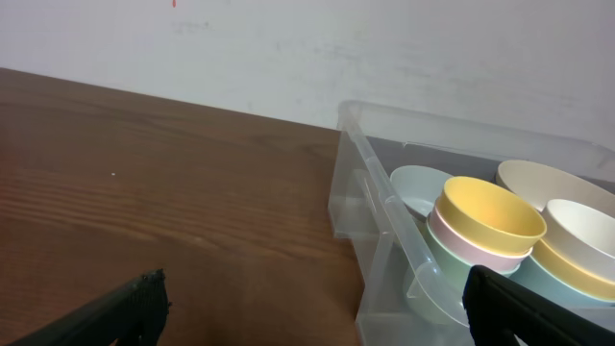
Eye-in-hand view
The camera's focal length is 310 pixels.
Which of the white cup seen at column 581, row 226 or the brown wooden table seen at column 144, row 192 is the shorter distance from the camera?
The white cup
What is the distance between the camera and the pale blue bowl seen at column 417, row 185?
395 millimetres
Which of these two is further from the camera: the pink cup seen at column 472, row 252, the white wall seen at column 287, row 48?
The white wall
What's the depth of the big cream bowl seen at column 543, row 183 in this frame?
411 millimetres
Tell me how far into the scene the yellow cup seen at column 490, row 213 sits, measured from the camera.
245 millimetres
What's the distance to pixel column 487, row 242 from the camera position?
215 millimetres
